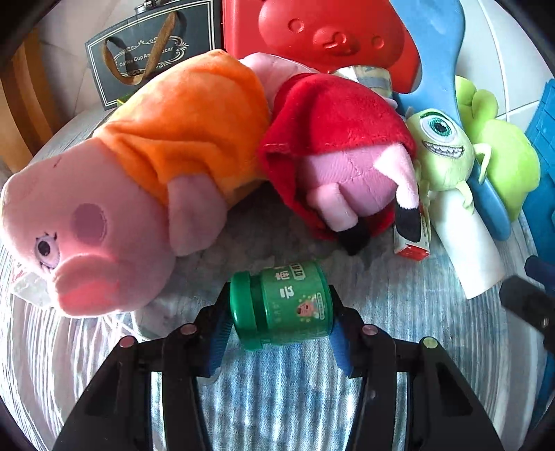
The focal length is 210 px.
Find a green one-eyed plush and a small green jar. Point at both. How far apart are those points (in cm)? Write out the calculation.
Green one-eyed plush: at (442, 149), depth ≈ 9.9 cm
Small green jar: at (283, 305), depth ≈ 8.4 cm
Difference across the image ≈ 13.6 cm
Depth difference = 9.9 − 8.4 = 1.5 cm
Distance = √(difference across the image² + depth difference²) = √(13.6² + 1.5²) = 13.7 cm
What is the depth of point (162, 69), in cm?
22.8
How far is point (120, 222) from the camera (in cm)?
6.9
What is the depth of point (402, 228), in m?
0.112
